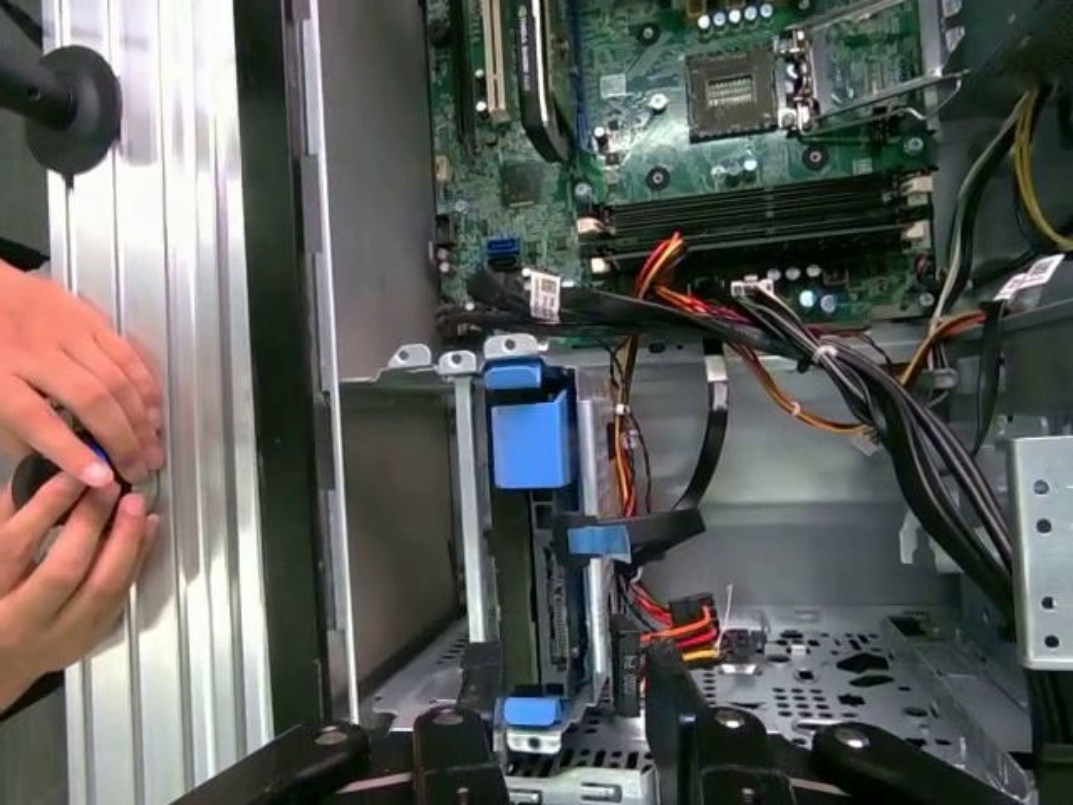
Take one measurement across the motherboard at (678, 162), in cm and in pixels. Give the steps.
Physical span ≈ 24.3 cm
Opposite edges: (435, 162), (929, 162)
Span in the image = 929 − 435 = 494 px
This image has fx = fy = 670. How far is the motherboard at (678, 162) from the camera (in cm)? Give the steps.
Depth = focal length × physical span ÷ span in the image = 670 × 24.3 ÷ 494 = 33.0 cm
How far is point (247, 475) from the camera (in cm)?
41.2
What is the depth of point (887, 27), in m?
0.30
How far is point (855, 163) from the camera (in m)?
0.31
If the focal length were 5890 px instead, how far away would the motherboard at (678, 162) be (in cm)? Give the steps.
Depth = focal length × physical span ÷ span in the image = 5890 × 24.3 ÷ 494 = 289.7 cm
